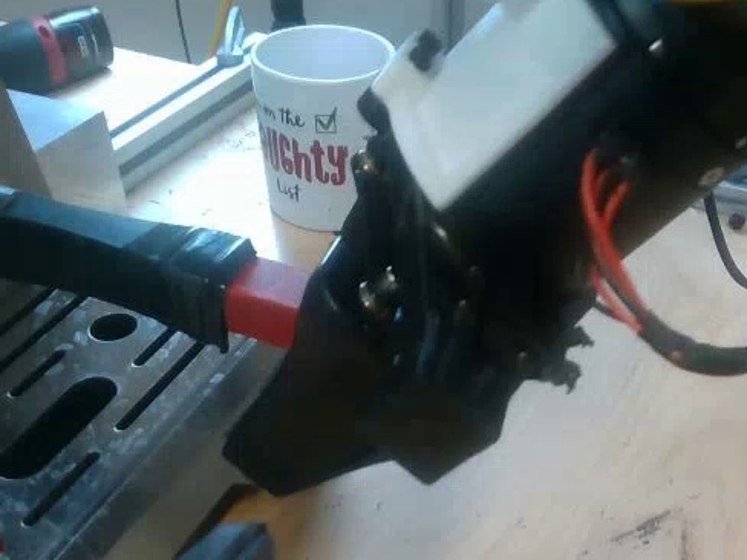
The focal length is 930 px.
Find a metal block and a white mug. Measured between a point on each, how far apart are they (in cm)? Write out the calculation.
Metal block: pixel (61, 150), depth: about 46.5 cm
White mug: pixel (314, 124), depth: about 50.6 cm
Difference across the image: about 11.9 cm
Depth difference = 50.6 - 46.5 = 4.1 cm
Straight-line distance = sqrt(difference across the image^2 + depth difference^2) = sqrt(11.9^2 + 4.1^2) = 12.6 cm
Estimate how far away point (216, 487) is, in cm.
35.8
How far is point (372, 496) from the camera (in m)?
0.399
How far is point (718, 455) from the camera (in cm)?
43.1
